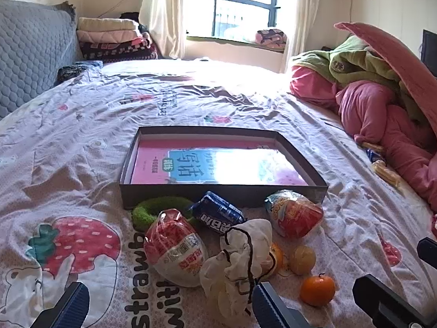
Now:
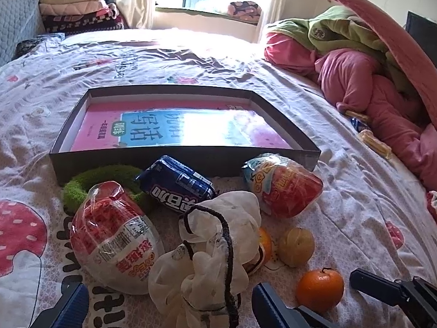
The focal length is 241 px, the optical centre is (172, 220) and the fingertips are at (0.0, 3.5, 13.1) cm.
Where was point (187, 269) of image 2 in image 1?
[226, 265]
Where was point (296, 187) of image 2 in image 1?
[302, 216]
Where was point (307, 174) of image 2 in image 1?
[311, 206]
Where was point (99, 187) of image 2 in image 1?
[165, 213]
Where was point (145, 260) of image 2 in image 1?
[198, 261]
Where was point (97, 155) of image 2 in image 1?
[157, 188]
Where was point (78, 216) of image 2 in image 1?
[153, 231]
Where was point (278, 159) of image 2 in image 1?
[291, 195]
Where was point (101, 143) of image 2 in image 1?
[155, 177]
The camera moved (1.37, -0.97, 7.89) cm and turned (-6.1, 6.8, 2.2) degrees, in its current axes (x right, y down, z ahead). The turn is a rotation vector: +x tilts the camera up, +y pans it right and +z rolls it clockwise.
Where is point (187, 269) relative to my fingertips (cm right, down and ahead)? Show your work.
Match in image 1: (226, 265)
Lens distortion: small
Without the rotation = (226, 265) rotated by (6.1, -6.8, -2.2) degrees = (197, 237)
Shift in y = 237 - 269 = -32 px
Pixels from centre = 237 - 220 = 17 px
Depth = (focal length * move down - pixels from centre * move ahead) / shift = (241 * (-0.97) - 17 * 7.89) / (-32) = (-233.77 - 134.13) / (-32) = -367.9 / (-32) = 11.5 cm
Right of the camera = (x - centre x) * depth / focal length = (187 - 172) * 11.5 / 241 = 0.7 cm
Down from the camera = (y - centre y) * depth / focal length = (269 - 220) * 11.5 / 241 = 2.3 cm
From the fingertips = (right, down, depth) - fingertips = (0.7, 2.3, 11.5) - (0.0, 3.5, 13.1) = (0.7, -1.2, -1.6) cm
Would closing now pinch that exact spot? maybe
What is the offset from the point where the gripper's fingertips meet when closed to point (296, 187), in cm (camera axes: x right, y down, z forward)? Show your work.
Match in image 1: (302, 216)
Lens distortion: too large to triangulate
Estimated depth: about 17.9 cm
Right of the camera: about 10.2 cm
Down from the camera: about -2.7 cm
From the fingertips = (right, down, depth) - fingertips = (10.2, -2.7, 17.9) - (0.0, 3.5, 13.1) = (10.2, -6.2, 4.8) cm
Would closing now pinch that exact spot? no
